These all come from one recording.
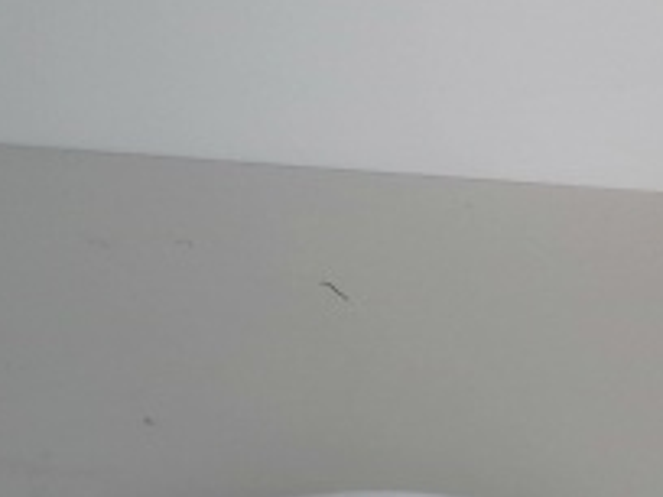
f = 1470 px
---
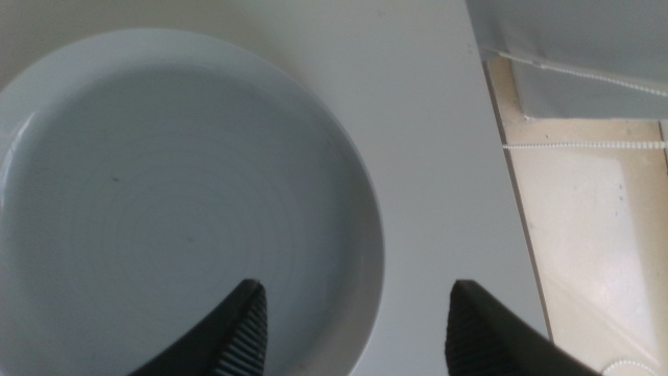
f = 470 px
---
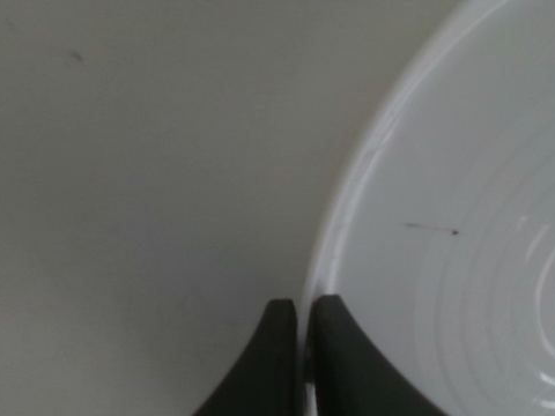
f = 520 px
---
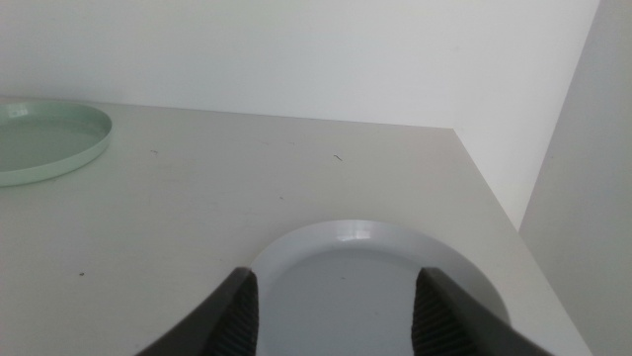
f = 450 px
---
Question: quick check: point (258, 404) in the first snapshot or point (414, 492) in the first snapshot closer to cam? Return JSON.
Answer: {"answer": "point (414, 492) in the first snapshot"}

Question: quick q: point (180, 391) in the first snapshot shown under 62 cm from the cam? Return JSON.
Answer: {"answer": true}

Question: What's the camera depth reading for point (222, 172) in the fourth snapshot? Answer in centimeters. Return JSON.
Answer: {"answer_cm": 50.0}

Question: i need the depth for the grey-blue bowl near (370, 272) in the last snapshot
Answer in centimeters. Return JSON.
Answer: {"answer_cm": 36.1}

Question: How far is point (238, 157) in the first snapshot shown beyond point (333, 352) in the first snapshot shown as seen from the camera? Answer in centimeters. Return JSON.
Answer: {"answer_cm": 15.1}

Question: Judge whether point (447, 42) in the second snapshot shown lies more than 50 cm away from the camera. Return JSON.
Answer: {"answer": false}

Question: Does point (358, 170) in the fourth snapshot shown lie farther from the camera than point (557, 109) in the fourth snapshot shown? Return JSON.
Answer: {"answer": false}

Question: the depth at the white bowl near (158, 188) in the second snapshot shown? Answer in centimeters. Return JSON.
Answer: {"answer_cm": 21.3}

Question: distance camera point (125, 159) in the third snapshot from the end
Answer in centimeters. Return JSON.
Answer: {"answer_cm": 21.3}

